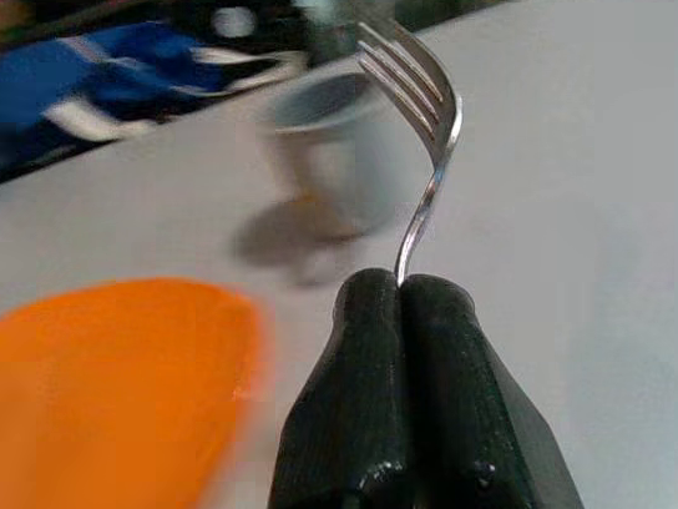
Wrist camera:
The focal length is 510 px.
Q: Which object, the fork located at (x=420, y=112) or the mug located at (x=337, y=150), has more distance to the camera?
A: mug
Q: In this image, which is closer: the spot at (x=281, y=482) or the spot at (x=358, y=221)?
A: spot at (x=281, y=482)
Q: Which one is farther, camera-wise: the spot at (x=618, y=268) or the spot at (x=107, y=45)?
A: spot at (x=107, y=45)
Q: Tell me which of the spot at (x=170, y=82) and the spot at (x=224, y=447) is more distant from the lens.
A: spot at (x=170, y=82)
Q: Say the depth of the spot at (x=64, y=45). Give it in cm. Digits only.
A: 70
Q: How far are the fork located at (x=420, y=112) and the spot at (x=224, y=447) from each other in cm? Digits only.
A: 15
Q: Checking: how far is the spot at (x=281, y=482) from the mug located at (x=337, y=150) in cm? Digits only.
A: 21
Q: Using depth, how far is the spot at (x=170, y=82) from the spot at (x=618, y=268) in cm? Digits only.
A: 70
